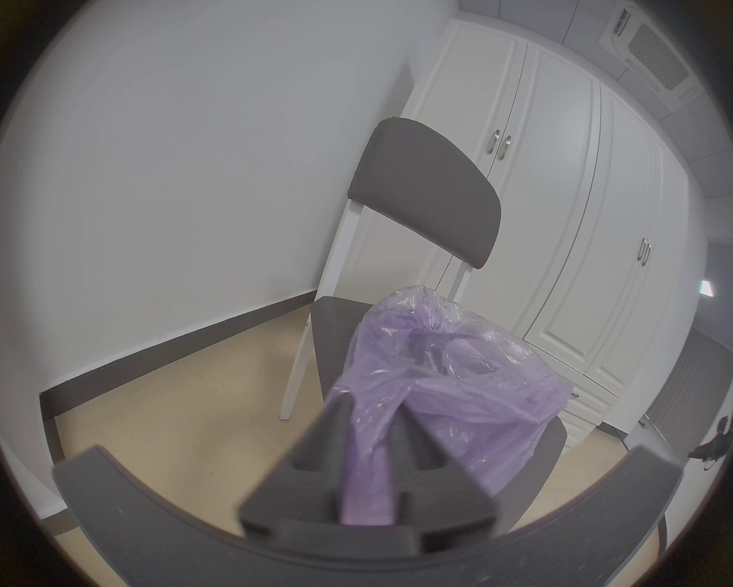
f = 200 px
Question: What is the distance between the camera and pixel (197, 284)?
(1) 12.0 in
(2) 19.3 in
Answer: (2) 19.3 in

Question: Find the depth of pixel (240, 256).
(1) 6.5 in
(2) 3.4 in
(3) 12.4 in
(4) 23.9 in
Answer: (4) 23.9 in

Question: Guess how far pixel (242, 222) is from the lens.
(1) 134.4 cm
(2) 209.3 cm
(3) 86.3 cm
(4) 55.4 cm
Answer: (4) 55.4 cm

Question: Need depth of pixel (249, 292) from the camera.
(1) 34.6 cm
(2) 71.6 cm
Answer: (2) 71.6 cm

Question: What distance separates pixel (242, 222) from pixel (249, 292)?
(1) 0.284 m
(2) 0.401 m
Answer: (1) 0.284 m

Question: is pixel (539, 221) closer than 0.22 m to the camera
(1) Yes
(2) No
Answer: (2) No

